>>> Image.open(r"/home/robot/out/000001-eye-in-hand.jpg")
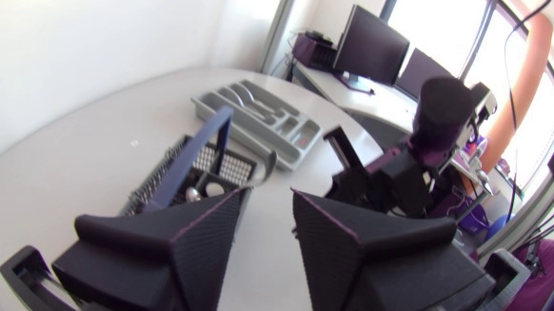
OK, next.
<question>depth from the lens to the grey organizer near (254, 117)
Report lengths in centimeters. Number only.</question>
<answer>61.3</answer>
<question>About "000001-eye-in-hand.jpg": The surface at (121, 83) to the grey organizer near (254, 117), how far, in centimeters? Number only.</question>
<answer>49.3</answer>
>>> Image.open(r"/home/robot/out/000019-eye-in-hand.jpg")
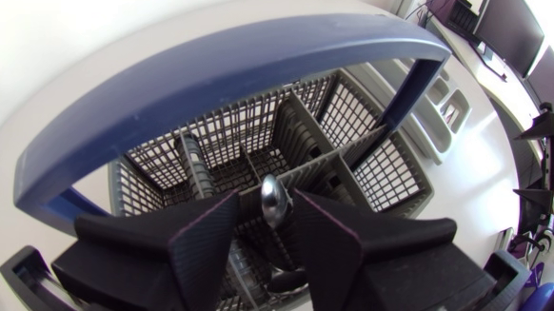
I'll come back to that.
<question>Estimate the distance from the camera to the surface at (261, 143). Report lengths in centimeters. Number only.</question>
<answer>23.9</answer>
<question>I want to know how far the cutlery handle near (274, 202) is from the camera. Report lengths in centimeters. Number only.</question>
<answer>11.8</answer>
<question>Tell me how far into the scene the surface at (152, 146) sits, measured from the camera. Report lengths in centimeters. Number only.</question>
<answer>15.4</answer>
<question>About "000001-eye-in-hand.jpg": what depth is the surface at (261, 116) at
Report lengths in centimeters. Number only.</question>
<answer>68.1</answer>
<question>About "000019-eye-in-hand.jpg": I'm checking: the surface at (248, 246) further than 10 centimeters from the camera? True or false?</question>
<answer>True</answer>
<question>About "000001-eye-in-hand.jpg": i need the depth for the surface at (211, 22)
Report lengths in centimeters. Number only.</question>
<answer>80.3</answer>
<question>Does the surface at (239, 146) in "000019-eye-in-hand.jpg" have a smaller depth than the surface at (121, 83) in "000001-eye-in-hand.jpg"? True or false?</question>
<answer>True</answer>
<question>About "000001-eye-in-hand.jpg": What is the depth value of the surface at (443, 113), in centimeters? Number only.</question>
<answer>14.9</answer>
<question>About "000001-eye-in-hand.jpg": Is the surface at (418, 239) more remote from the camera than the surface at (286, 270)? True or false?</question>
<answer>False</answer>
